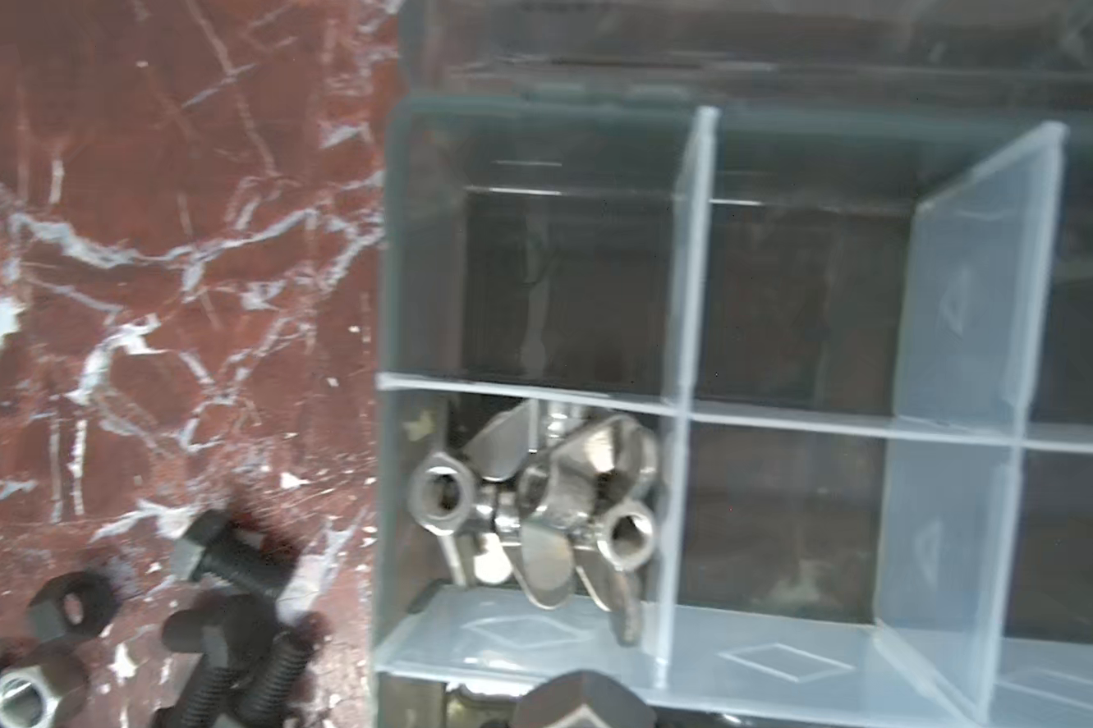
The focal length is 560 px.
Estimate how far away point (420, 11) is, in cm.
17.8
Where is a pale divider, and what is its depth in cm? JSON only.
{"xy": [980, 250], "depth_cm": 13.8}
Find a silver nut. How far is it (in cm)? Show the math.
Pixel: (39, 691)
Opposite edges: (22, 663), (58, 727)
Span in pixels = sqrt((58 - 22)^2 + (727 - 663)^2) = 73 px
Actual span ≈ 2.5 cm
Distance = focal length * actual span / span in pixels = 560 * 2.5 / 73 = 19.2 cm
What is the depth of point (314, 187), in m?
0.18
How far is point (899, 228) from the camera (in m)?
0.17
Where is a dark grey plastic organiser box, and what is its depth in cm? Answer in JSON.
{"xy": [936, 216], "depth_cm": 16.0}
